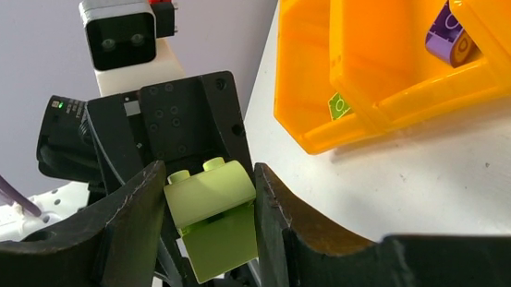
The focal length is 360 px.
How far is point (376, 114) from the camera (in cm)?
30.9
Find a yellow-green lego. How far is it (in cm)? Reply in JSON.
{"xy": [210, 203], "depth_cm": 13.1}
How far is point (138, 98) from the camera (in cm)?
23.0
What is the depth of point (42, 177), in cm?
72.4
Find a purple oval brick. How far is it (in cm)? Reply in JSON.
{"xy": [448, 41], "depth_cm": 27.4}
